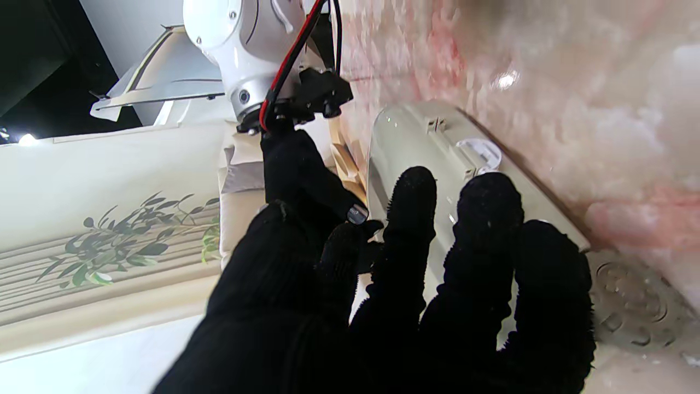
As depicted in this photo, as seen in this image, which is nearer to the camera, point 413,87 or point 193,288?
point 413,87

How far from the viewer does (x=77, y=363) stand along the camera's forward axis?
58.0 cm

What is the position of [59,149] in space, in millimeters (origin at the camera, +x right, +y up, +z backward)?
(-822, 145, -821)

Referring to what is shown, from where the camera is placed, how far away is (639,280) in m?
0.177

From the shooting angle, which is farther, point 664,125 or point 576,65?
point 576,65

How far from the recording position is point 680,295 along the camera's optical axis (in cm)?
16.1

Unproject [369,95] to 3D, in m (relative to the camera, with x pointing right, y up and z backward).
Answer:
(0.031, 0.208, -0.586)

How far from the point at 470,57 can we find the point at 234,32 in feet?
0.706

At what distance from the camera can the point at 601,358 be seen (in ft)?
0.708

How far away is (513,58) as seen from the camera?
24.1 centimetres

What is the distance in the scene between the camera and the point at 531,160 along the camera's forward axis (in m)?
0.244

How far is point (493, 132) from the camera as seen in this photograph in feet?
0.917

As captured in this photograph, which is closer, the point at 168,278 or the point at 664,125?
the point at 664,125

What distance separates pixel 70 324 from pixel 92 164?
1.521ft

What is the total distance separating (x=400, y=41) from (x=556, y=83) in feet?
0.874

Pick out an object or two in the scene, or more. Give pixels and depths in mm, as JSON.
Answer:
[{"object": "caster wheel", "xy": [628, 306], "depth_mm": 168}]

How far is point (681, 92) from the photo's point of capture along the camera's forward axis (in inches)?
5.71
